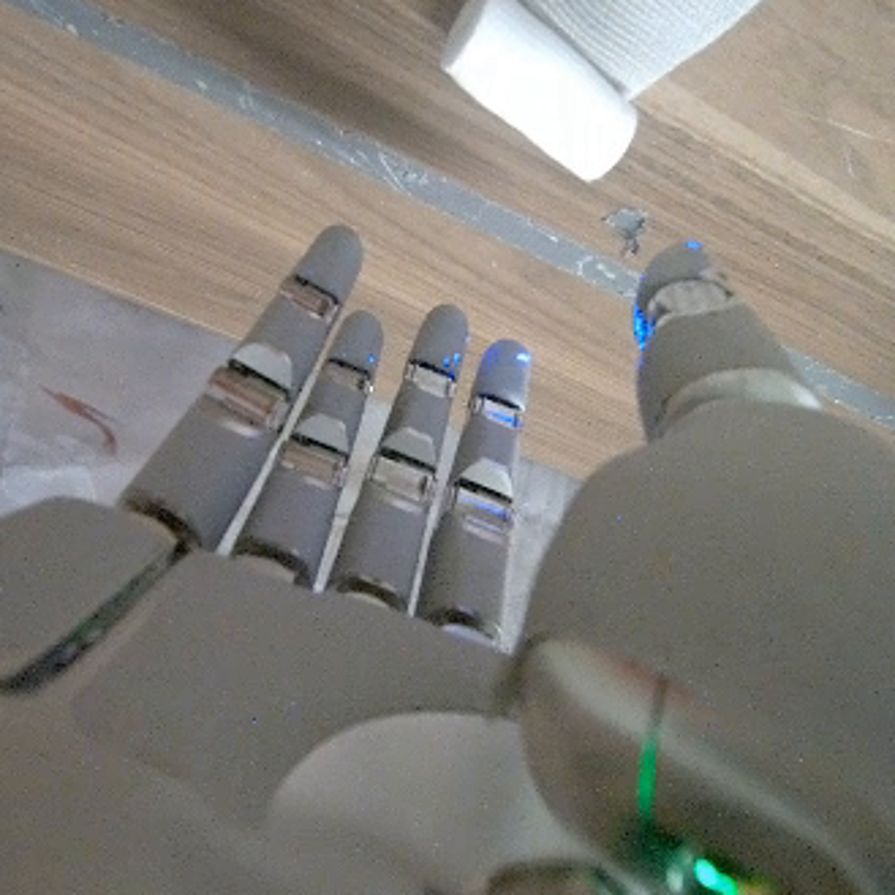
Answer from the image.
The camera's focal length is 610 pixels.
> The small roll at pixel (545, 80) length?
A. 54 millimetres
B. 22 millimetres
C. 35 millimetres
A.
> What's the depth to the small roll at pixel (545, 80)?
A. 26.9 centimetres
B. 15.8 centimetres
B.
